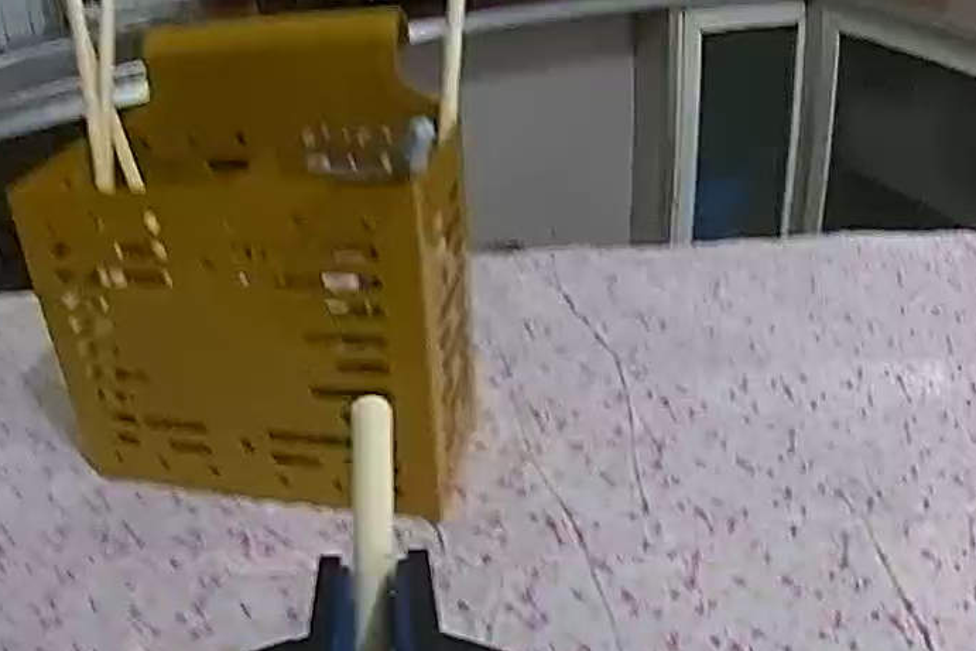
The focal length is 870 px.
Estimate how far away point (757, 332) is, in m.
0.39
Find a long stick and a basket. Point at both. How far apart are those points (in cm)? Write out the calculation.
Long stick: at (367, 421), depth ≈ 14.3 cm
Basket: at (281, 274), depth ≈ 28.3 cm
Gap across the image ≈ 4.6 cm
Depth gap = 28.3 - 14.3 = 14.0 cm
Distance = sqrt(gap across the image^2 + depth gap^2) = sqrt(4.6^2 + 14.0^2) = 14.7 cm
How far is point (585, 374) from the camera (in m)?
0.38
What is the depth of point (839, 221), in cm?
140.2
